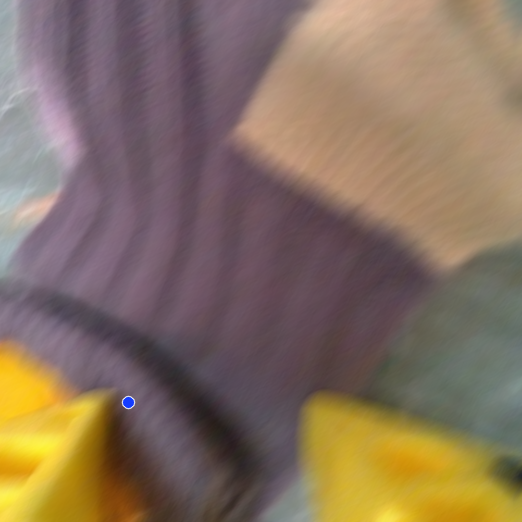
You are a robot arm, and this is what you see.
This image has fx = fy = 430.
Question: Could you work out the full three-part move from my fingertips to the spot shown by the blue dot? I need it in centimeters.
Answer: 1.8 centimetres to the left; 0.5 centimetres up; 0.0 centimetres back

